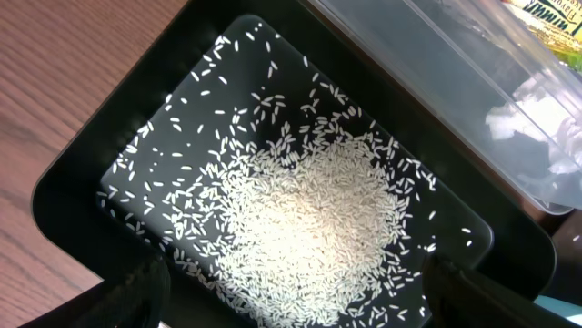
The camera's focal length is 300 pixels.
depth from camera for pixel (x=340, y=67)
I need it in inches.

7.1 inches

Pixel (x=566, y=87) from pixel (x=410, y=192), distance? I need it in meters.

0.118 meters

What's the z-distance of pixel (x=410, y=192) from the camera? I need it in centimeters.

21.0 centimeters

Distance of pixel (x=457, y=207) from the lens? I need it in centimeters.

21.4 centimeters

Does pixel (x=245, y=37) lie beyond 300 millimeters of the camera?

No

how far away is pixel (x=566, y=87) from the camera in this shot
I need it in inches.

7.4 inches

